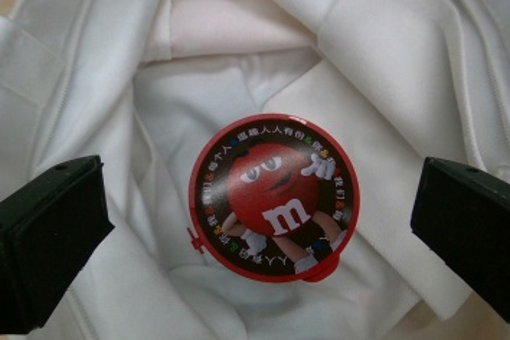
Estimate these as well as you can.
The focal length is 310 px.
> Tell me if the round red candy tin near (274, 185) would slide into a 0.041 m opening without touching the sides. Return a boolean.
false
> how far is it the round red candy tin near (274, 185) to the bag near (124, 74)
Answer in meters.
About 0.101 m apart.
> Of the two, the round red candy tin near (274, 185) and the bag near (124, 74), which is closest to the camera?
The round red candy tin is nearer.
